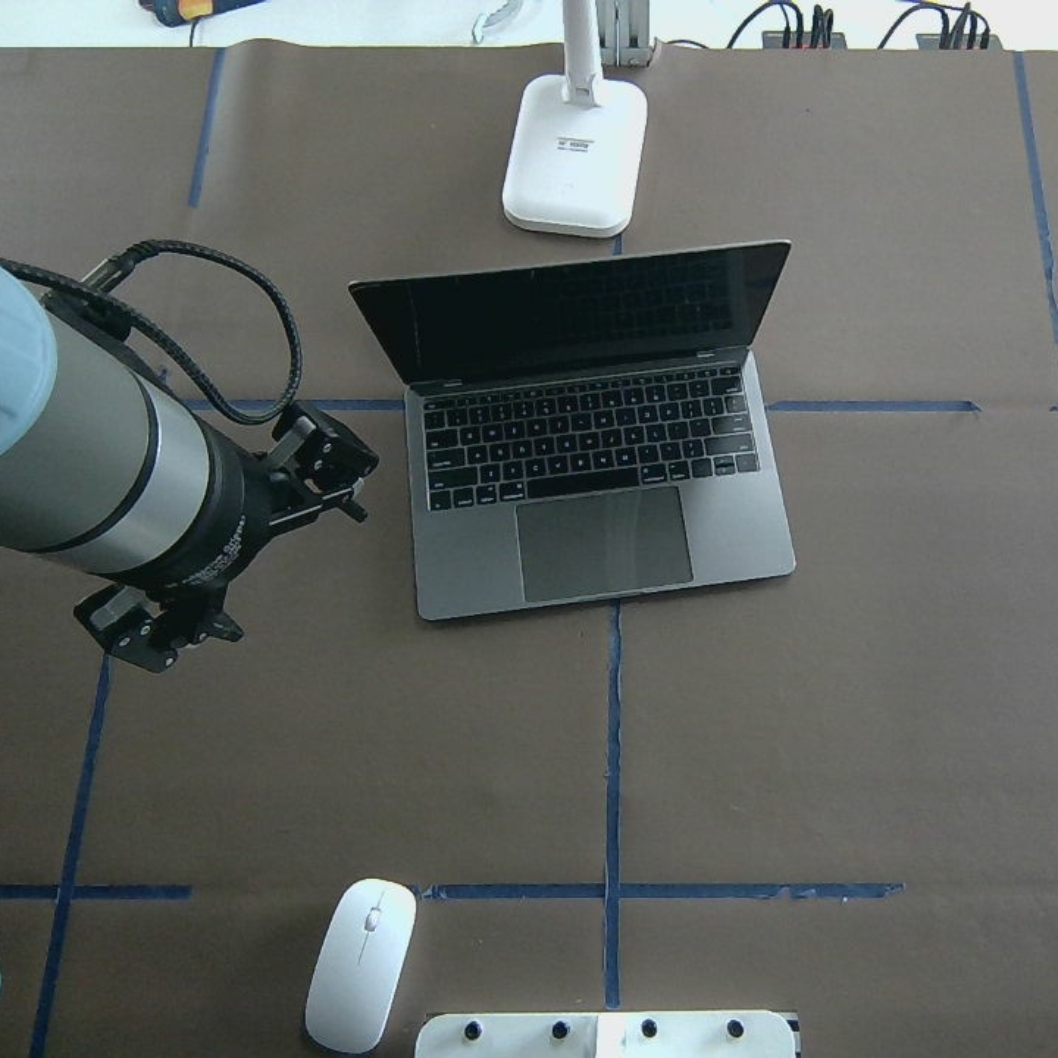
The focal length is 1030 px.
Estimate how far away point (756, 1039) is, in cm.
71.0
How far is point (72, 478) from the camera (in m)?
0.323
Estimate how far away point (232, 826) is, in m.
0.767
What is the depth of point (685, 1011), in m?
0.715
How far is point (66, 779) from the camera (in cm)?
78.3
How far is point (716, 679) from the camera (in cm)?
81.3
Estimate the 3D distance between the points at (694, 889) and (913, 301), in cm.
54.7
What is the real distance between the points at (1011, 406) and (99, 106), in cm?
92.0
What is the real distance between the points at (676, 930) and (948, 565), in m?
0.364
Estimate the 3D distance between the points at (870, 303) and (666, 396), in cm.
21.4
